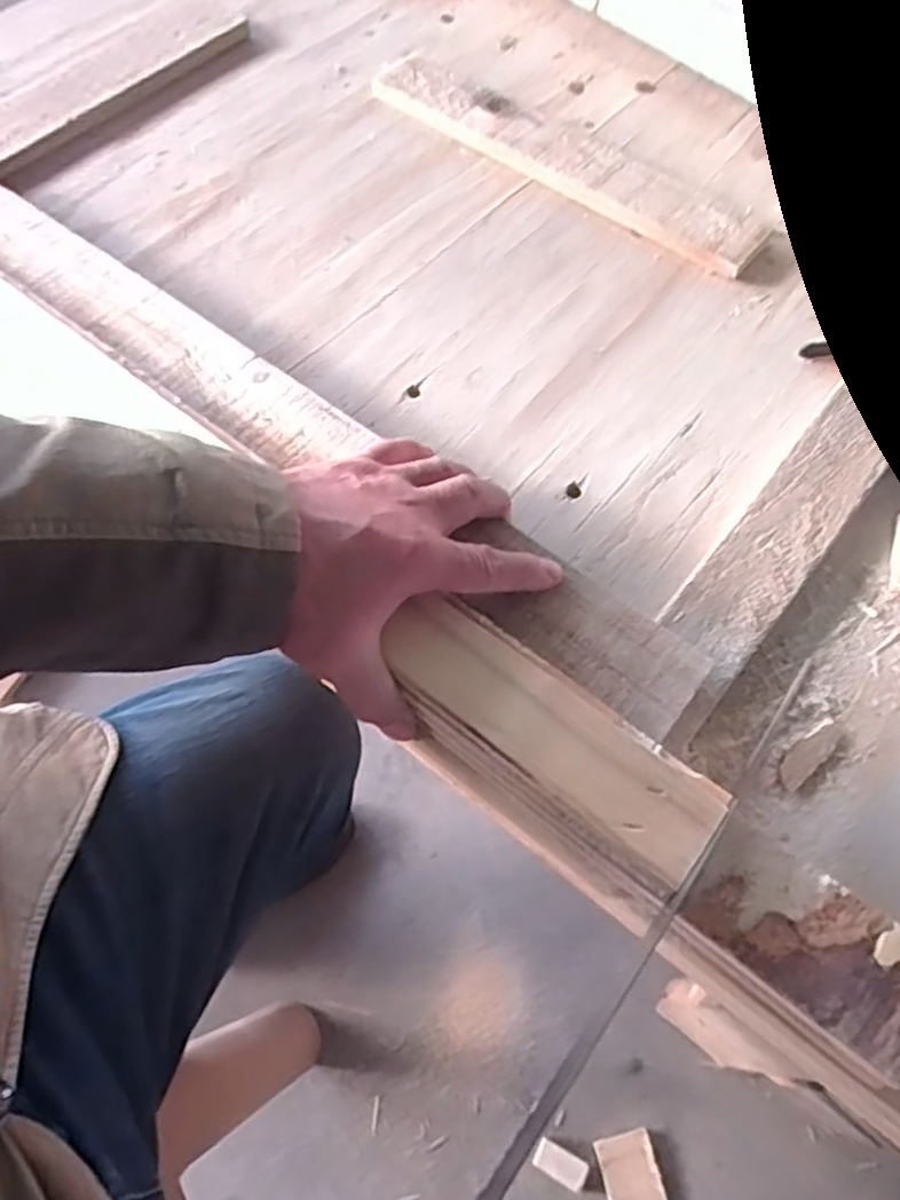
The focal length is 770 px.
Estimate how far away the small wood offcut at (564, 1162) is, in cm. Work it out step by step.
Edge pixels: (535, 1149), (586, 1181)
Real size ≈ 6.3 cm
Size in pixels = √((586 − 535)² + (1181 − 1149)²) = 60 px
Distance from the camera = focal length × real size ÷ size in pixels = 770 × 6.3 ÷ 60 = 80.8 cm
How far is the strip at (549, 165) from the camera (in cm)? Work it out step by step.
Edge pixels: (381, 72), (757, 255)
Real size ≈ 34.9 cm
Size in pixels = √((757 − 381)² + (255 − 72)²) = 418 px
Distance from the camera = focal length × real size ÷ size in pixels = 770 × 34.9 ÷ 418 = 64.3 cm
